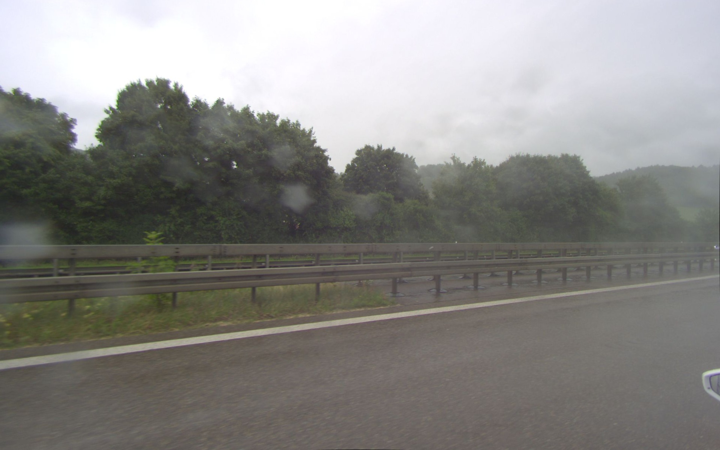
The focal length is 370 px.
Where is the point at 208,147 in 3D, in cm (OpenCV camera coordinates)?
(-1121, -563, 2684)

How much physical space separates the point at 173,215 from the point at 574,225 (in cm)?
5013

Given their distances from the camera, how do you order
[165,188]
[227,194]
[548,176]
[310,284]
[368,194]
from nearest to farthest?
[310,284]
[165,188]
[227,194]
[368,194]
[548,176]

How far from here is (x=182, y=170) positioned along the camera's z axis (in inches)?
1032

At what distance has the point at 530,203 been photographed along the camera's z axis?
153 ft

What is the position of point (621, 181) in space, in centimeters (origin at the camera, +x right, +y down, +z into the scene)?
(4550, -785, 6484)

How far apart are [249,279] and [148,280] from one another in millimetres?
1525

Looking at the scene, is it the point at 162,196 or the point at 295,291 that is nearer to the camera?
the point at 295,291

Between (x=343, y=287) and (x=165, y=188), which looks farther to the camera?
(x=165, y=188)

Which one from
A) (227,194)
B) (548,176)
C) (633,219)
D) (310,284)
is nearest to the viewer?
(310,284)

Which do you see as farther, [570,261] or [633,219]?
[633,219]

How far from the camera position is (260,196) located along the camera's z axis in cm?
2954

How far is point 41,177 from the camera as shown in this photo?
73.9ft

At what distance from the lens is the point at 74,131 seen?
102 feet

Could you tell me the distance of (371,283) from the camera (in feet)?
26.3

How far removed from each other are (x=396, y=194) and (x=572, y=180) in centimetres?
2469

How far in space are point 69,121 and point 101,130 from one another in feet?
18.9

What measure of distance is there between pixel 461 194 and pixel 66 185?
1367 inches

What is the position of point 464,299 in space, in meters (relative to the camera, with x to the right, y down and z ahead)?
(2.11, 1.43, 7.64)

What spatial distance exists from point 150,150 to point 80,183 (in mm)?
4649

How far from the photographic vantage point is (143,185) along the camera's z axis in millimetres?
25514

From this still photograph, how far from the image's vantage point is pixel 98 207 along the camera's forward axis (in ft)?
82.4

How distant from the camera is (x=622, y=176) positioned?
64.3 m
